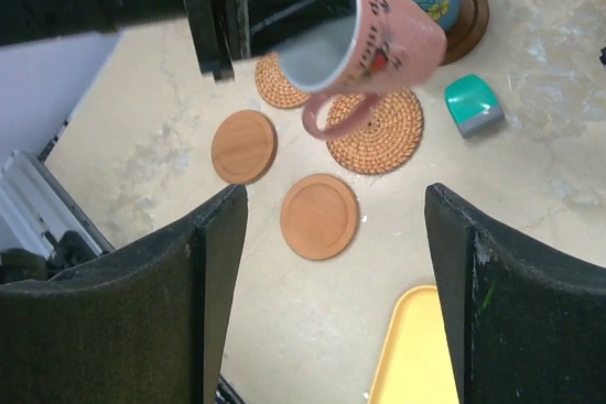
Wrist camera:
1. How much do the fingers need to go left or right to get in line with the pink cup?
Right by 0.7 inches.
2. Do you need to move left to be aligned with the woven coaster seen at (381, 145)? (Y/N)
N.
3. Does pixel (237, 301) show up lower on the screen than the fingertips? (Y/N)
Y.
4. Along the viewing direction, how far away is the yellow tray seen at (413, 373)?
Roughly 15.4 inches.
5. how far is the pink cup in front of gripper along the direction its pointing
Roughly 3.5 inches.
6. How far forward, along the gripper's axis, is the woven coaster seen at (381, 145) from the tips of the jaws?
Roughly 7.9 inches.
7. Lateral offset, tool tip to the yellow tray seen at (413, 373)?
Right by 2.7 inches.
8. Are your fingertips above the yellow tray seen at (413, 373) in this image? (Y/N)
Y.
